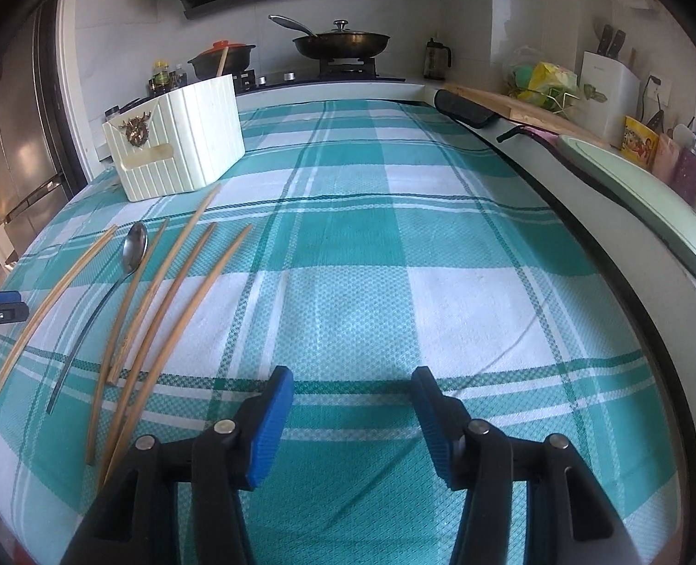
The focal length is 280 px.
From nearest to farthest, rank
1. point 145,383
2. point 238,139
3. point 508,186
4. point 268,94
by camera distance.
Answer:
point 145,383
point 508,186
point 238,139
point 268,94

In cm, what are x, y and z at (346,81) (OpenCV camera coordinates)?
(-0.5, -54.7, 62.7)

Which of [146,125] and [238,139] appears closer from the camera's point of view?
[146,125]

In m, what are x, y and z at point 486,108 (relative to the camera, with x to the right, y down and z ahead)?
(0.207, -0.268, 0.332)

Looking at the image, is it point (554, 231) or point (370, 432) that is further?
point (554, 231)

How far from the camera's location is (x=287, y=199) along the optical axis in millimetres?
250

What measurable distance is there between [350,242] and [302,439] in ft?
0.436

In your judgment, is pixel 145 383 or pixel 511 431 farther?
pixel 145 383

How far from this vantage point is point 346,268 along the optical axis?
0.178m

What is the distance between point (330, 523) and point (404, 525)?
0.029 metres

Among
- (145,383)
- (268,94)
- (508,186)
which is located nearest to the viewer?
(145,383)

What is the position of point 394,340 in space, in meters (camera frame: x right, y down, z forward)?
(0.023, 0.029, 0.140)

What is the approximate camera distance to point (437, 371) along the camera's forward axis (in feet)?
0.413

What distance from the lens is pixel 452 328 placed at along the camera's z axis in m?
0.143

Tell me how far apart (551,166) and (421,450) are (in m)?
0.287

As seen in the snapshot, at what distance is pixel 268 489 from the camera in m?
0.089

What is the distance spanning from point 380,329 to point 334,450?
0.216 feet

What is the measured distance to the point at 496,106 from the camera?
30.8 centimetres

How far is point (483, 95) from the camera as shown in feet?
1.185

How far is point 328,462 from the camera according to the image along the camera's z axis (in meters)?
0.098

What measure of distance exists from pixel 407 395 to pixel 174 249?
0.667ft

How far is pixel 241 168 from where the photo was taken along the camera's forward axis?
1.054 feet

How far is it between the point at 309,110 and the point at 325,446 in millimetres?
642
